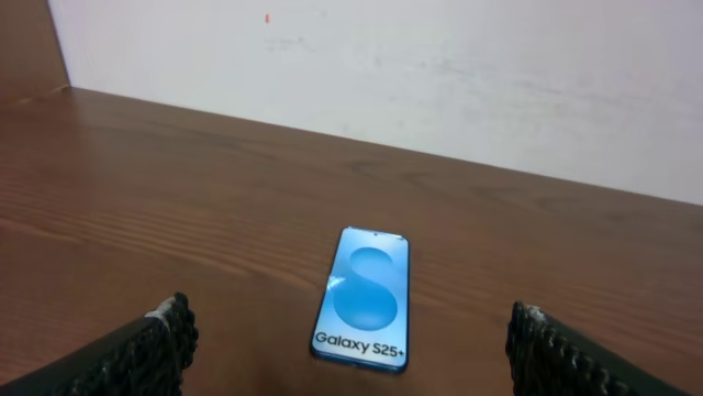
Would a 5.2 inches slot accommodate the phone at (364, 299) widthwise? yep
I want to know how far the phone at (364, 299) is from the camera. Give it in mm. 310
